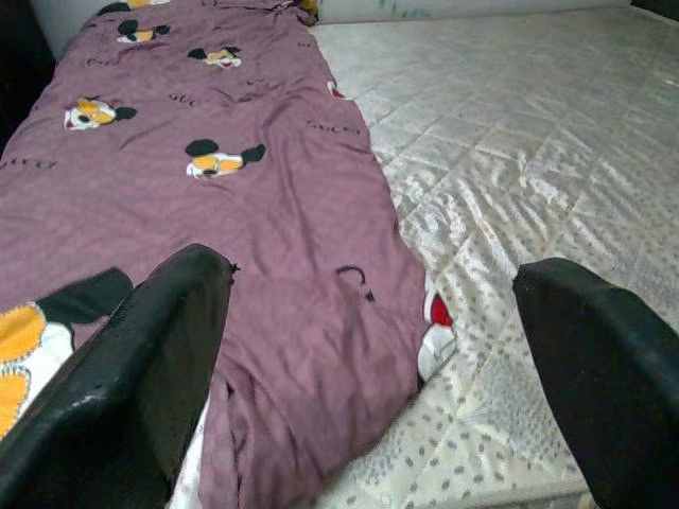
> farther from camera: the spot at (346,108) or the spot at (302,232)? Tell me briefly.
The more distant is the spot at (346,108).
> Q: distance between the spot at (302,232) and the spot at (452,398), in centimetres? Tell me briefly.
About 26.4 centimetres apart.
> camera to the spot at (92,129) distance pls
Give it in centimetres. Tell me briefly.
Maybe 78.6 centimetres.
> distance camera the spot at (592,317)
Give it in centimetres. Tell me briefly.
7.3 centimetres from the camera.
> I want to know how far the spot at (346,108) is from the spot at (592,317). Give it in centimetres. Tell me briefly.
It comes to 80.9 centimetres.
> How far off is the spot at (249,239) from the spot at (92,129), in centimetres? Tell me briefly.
Looks like 45.9 centimetres.
